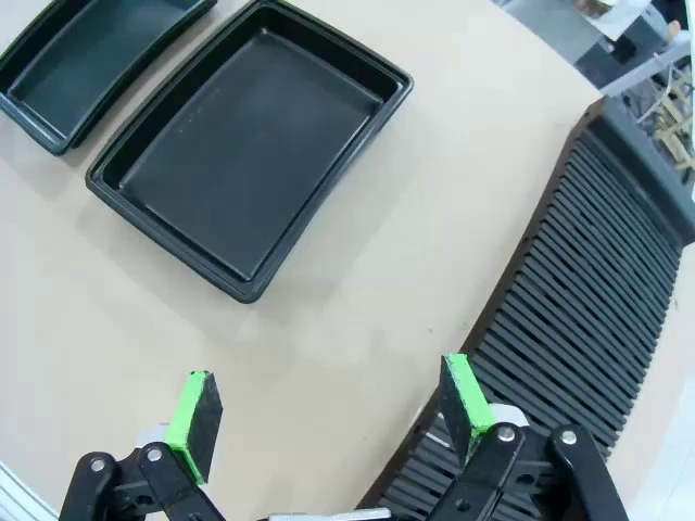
Query: Work out whether the surface at (x=681, y=246) or the surface at (x=552, y=331) is the more distant one.
Result: surface at (x=681, y=246)
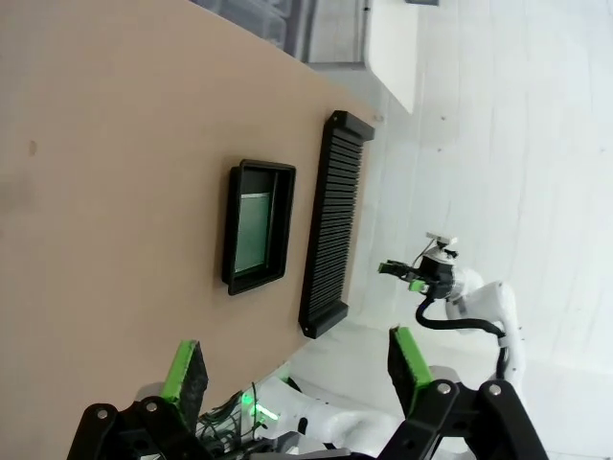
Query: Work out whether the surface at (x=76, y=355) or the surface at (x=121, y=344) is the more distant one.
Result: surface at (x=121, y=344)
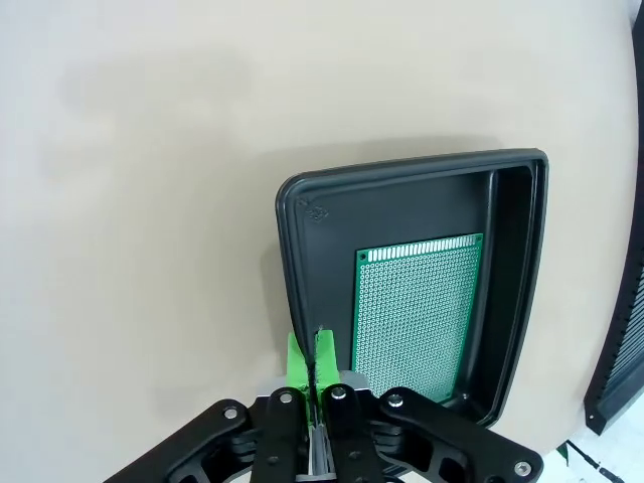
Query: Work out whether the surface at (x=626, y=257) or the surface at (x=420, y=396) is the more distant one.
Result: surface at (x=626, y=257)
